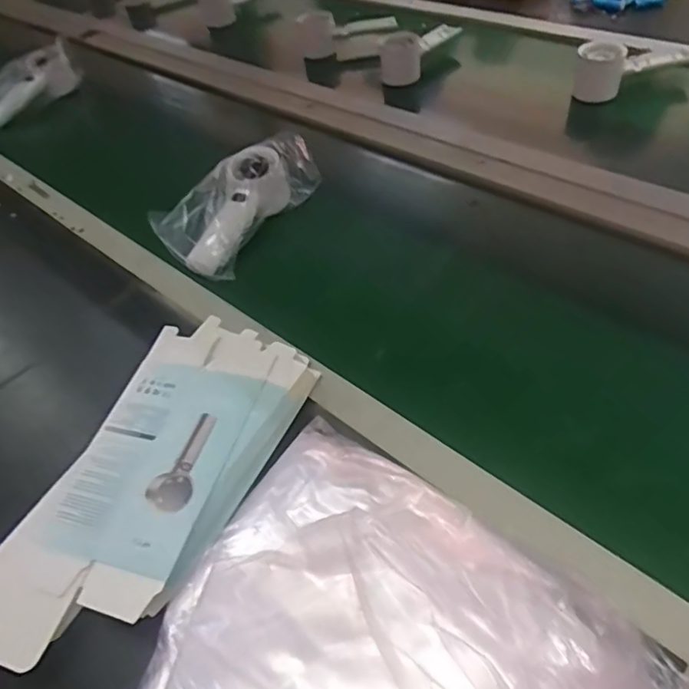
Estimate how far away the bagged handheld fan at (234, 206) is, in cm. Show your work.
Opposite edges: (172, 254), (311, 154)
Physical size ≈ 18.6 cm
Apparent size = sqrt((311 - 172)^2 + (254 - 154)^2) = 171 px
Focal length ≈ 590 px
Distance from the camera = focal length * physical size / apparent size = 590 * 18.6 / 171 = 64.2 cm
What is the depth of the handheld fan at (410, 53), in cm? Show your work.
Opposite edges: (379, 44), (462, 31)
Physical size ≈ 12.6 cm
Apparent size = sqrt((462 - 379)^2 + (44 - 31)^2) = 84 px
Distance from the camera = focal length * physical size / apparent size = 590 * 12.6 / 84 = 88.5 cm
